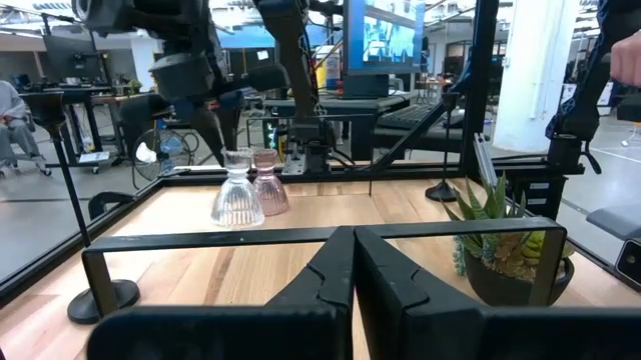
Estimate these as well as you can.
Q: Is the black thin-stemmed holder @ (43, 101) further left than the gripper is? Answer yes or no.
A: Yes.
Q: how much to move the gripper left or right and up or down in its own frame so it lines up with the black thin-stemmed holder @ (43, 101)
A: Left 26.3 centimeters / up 2.6 centimeters.
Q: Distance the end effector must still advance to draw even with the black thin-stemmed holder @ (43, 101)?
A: Approx. 19.9 centimeters.
